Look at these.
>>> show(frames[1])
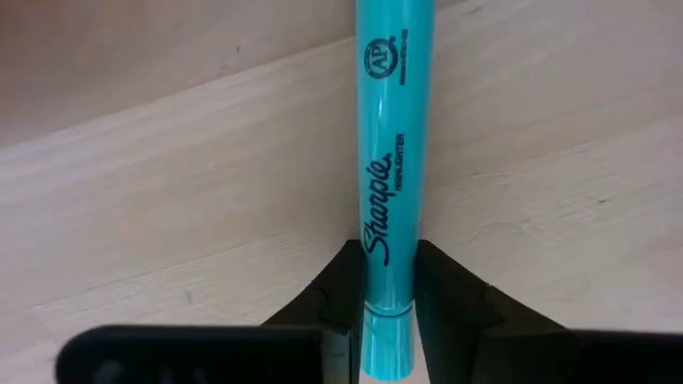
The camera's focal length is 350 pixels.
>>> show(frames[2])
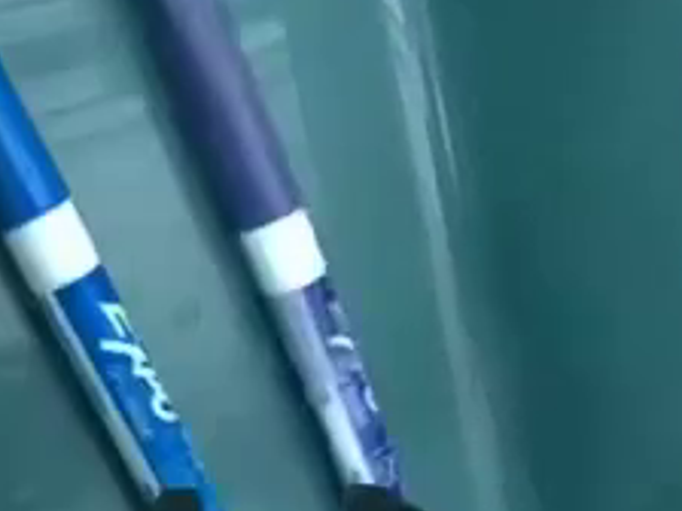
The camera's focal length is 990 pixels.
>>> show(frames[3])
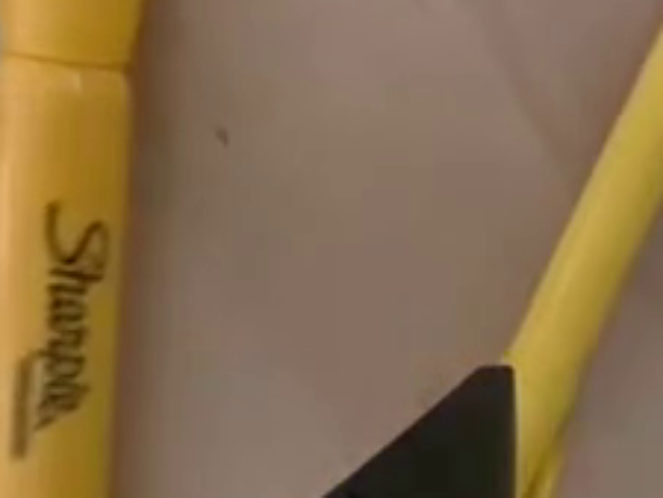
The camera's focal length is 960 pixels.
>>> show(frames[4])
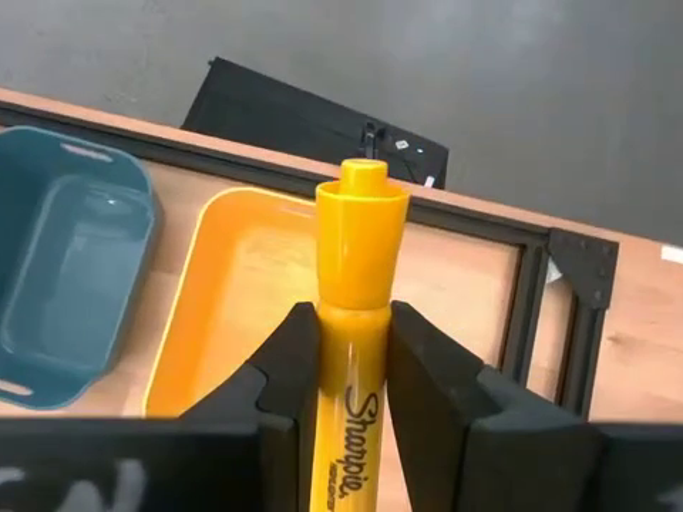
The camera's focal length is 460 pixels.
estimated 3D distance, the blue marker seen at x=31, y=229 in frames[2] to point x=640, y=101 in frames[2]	93 millimetres
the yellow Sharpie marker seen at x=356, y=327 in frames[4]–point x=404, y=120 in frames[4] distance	1311 millimetres
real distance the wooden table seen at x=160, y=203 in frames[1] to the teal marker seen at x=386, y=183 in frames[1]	62 millimetres
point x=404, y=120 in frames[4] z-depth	1331 millimetres
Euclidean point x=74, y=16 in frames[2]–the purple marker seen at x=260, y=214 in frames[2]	40 millimetres
